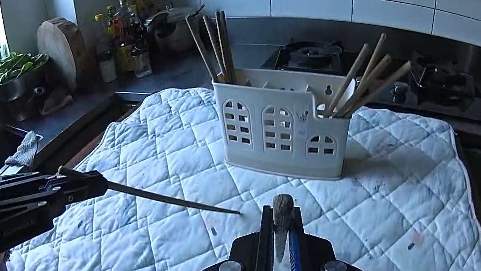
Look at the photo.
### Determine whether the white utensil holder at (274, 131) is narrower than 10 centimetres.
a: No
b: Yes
a

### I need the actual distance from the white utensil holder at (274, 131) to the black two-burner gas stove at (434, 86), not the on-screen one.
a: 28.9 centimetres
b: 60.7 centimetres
b

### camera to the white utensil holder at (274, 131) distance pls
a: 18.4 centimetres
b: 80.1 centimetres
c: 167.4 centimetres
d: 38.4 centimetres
d

